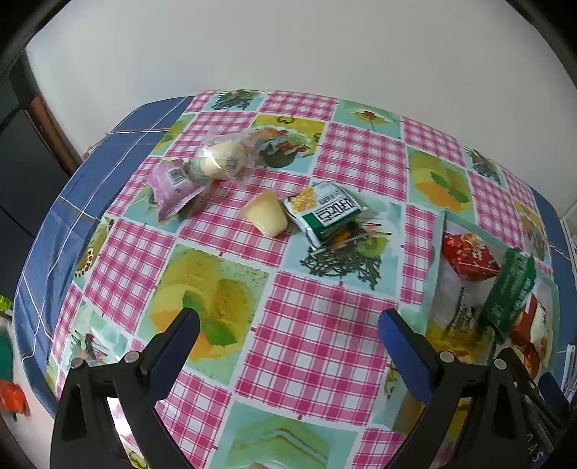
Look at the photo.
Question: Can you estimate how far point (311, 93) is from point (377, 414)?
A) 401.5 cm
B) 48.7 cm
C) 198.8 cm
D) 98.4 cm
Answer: B) 48.7 cm

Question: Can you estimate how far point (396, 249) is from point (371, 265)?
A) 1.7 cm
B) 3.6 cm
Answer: B) 3.6 cm

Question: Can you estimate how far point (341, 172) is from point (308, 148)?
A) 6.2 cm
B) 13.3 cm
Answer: A) 6.2 cm

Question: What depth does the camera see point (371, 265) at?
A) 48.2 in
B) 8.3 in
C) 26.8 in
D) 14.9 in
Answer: B) 8.3 in

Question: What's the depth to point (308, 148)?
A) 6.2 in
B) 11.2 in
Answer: B) 11.2 in

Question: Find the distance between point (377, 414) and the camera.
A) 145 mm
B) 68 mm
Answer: A) 145 mm

